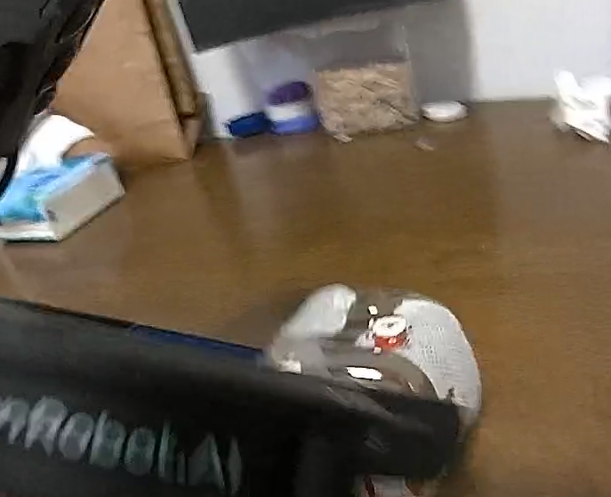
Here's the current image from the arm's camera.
**Question:** What's the z-distance of the spot at (158,473) from the camera? Roughly is fine. Spell it out.
**Answer:** sixty millimetres

**Question:** I want to know how far the spot at (159,179) is from the camera. Roughly is fine. Spell it out.
**Answer:** five hundred eighty-nine millimetres

**Question:** How far is the spot at (97,367) from where the picture was taken? Roughly is fine. Spell it out.
**Answer:** fifty-nine millimetres

**Question:** How far from the camera would you say the spot at (349,12) is? Roughly is fine. Spell it out.
**Answer:** four hundred forty-eight millimetres

